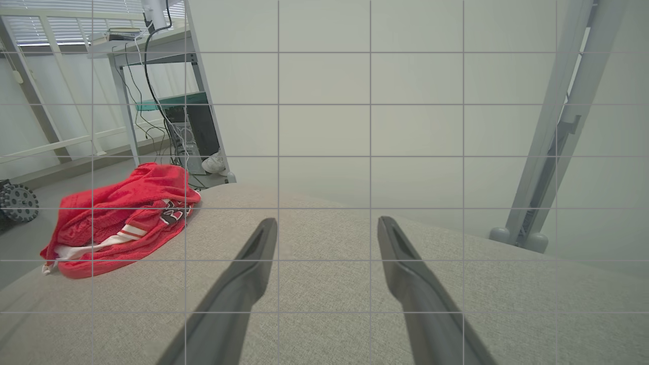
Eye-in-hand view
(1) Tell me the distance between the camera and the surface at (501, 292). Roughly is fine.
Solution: 0.27 meters
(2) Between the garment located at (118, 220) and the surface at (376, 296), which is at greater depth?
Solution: the garment located at (118, 220)
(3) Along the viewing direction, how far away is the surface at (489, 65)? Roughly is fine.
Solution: 0.48 meters
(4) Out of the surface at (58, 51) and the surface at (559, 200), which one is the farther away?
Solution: the surface at (58, 51)
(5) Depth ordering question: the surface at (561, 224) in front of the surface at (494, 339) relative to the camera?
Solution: nope
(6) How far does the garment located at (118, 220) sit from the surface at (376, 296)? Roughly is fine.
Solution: 0.37 meters
